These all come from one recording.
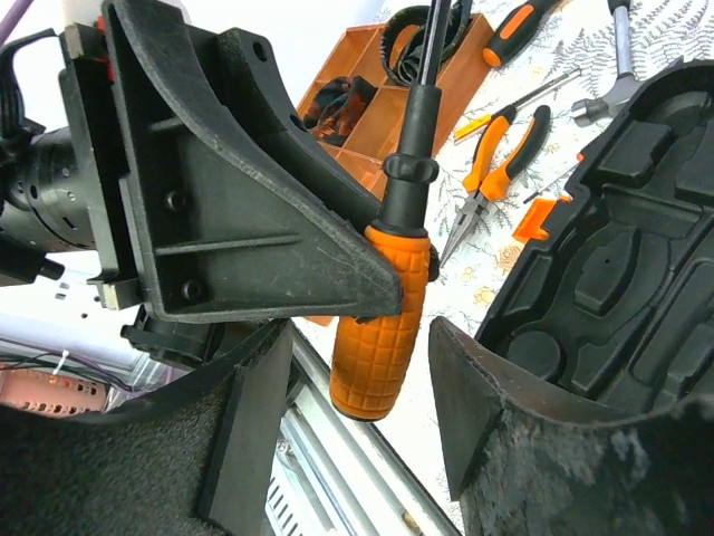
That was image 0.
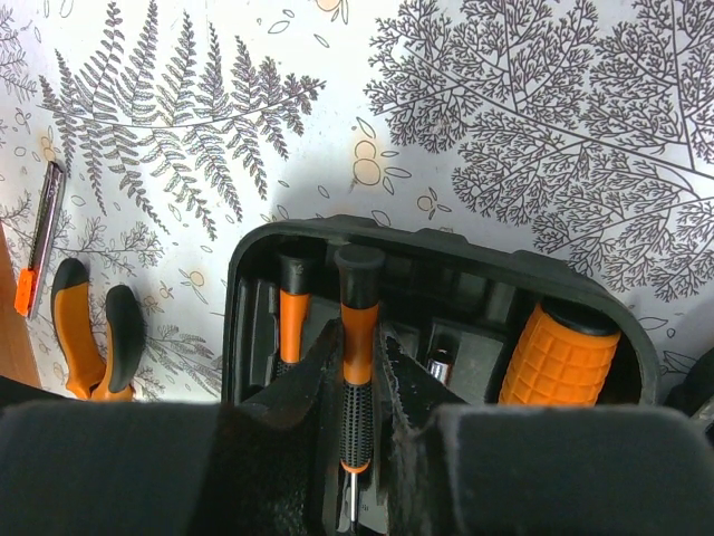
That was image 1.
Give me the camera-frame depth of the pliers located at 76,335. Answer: It's roughly 258 mm from the lens.
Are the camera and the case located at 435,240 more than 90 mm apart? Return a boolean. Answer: True
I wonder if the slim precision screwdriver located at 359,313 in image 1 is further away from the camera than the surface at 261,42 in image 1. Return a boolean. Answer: False
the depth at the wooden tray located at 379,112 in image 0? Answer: It's 494 mm away.
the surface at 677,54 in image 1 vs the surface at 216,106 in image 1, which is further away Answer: The surface at 216,106 in image 1, I'd say.
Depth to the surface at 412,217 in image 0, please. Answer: Somewhere near 126 mm.
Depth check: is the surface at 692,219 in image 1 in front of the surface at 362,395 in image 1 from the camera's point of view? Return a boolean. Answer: True
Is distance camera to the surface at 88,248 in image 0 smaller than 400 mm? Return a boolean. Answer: True
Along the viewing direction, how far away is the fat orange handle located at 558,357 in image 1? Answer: About 121 mm.
